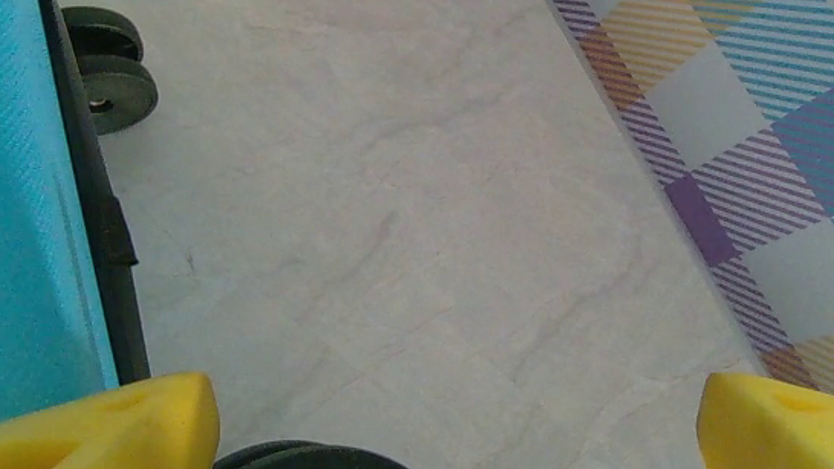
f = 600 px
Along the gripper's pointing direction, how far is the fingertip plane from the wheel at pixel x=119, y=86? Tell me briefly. Something like 21.8 centimetres.
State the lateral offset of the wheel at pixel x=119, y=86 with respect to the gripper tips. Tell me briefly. Should be 16.5 centimetres to the left.
